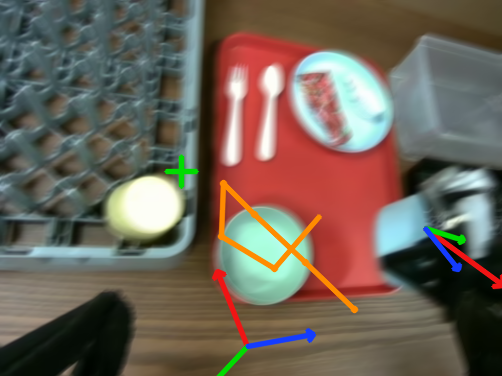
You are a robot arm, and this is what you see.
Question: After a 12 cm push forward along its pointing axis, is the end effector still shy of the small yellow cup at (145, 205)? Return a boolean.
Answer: True

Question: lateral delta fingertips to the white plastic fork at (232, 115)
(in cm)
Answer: 8.9 cm to the left.

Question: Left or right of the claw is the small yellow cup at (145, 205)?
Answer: Left.

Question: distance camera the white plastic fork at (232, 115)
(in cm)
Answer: 49.3 cm.

